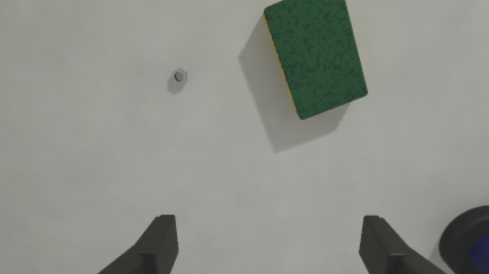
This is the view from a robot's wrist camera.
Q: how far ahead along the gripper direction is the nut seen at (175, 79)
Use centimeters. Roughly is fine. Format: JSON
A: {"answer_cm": 15}
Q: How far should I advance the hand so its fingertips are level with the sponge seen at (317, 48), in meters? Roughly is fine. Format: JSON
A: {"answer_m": 0.13}
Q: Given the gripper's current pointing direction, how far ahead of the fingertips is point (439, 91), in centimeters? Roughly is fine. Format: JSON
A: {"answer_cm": 17}
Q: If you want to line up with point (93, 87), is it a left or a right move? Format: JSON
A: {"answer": "left"}
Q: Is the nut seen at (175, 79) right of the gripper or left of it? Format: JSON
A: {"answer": "left"}
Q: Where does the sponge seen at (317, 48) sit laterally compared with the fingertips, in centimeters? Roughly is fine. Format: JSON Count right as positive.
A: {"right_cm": 4}
